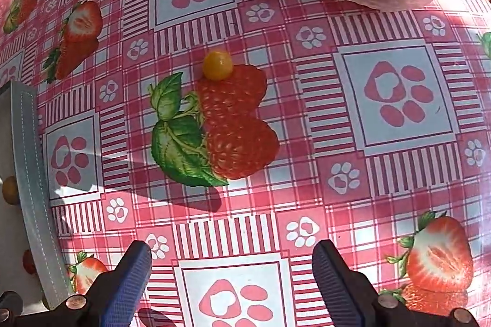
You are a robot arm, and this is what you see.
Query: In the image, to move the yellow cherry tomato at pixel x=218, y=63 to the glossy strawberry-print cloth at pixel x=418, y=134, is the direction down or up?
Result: Down
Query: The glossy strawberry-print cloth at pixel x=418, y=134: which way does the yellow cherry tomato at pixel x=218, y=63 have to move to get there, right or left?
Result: Right
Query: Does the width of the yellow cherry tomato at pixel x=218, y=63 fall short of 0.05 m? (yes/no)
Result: Yes
